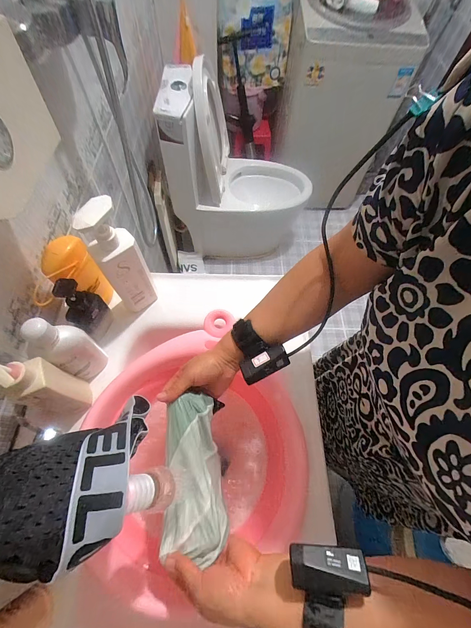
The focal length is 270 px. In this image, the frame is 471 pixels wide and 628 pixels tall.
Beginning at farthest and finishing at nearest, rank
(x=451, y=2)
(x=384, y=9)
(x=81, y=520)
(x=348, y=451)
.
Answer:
(x=451, y=2), (x=384, y=9), (x=348, y=451), (x=81, y=520)

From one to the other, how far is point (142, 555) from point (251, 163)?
150.4cm

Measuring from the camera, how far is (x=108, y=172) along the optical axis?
742 millimetres

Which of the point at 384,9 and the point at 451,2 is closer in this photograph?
the point at 384,9

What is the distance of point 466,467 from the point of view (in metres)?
0.202

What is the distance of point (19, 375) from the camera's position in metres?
0.331

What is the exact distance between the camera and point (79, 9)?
0.407 metres

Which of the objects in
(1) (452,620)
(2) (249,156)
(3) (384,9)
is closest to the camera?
(1) (452,620)

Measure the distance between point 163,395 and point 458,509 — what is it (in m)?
0.333

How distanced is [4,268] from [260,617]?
0.531 m

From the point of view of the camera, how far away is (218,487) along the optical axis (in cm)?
43.5

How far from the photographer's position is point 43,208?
0.482 meters

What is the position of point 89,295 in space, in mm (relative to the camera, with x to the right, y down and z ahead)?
(-256, -33, 477)

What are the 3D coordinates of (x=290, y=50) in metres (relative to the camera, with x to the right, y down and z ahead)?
(0.237, -1.139, 1.169)

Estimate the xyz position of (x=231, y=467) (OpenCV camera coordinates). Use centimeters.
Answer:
(-0.7, 29.1, 51.3)

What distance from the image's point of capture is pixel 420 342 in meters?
0.237

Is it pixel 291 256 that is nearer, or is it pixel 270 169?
pixel 270 169

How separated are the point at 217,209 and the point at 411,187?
1.132 meters

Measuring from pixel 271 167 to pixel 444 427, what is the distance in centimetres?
143.8

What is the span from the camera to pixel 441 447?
221 mm

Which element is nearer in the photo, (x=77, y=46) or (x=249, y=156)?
(x=77, y=46)

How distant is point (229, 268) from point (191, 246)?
0.253m

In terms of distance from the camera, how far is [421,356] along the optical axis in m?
0.238
